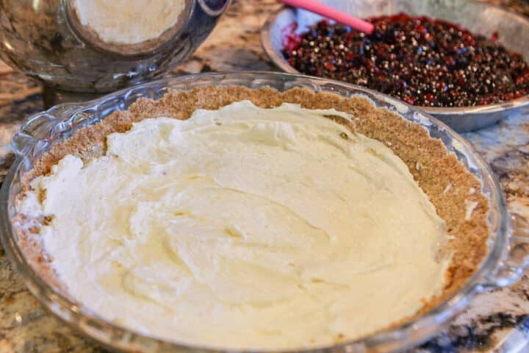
[INFO] the pie crust at column 366, row 123 distance from viewpoint: 46.2 cm.
[INFO] distance from the whipped cream filling at column 242, row 230 to the pie crust at column 366, row 123: 11.4 cm.
[INFO] longest side of the whipped cream filling at column 242, row 230: 20.1 cm.
